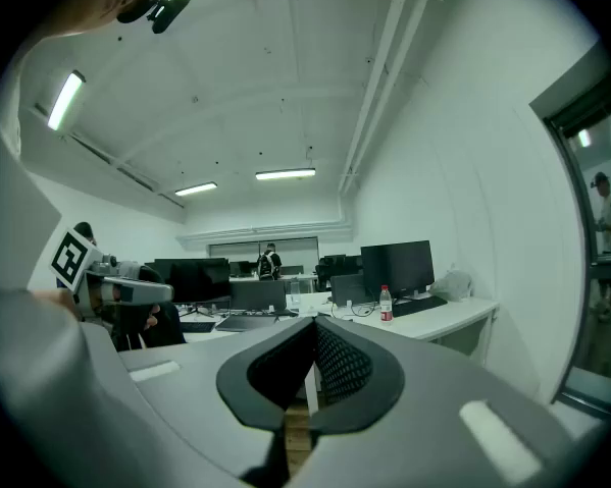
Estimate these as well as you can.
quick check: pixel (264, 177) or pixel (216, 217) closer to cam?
Pixel (264, 177)
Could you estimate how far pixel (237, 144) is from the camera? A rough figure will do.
2.6 m
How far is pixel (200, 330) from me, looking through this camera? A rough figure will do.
0.8 m
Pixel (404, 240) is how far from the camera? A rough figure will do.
1.7 m
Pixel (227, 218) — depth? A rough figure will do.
4.2 m
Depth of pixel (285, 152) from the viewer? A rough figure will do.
3.0 m
